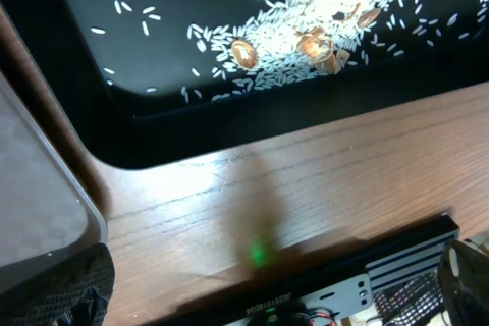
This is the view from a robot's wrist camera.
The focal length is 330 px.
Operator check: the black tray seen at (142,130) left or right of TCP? The answer is left.
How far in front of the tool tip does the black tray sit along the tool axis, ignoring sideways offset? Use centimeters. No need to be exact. 11 centimetres from the fingertips.
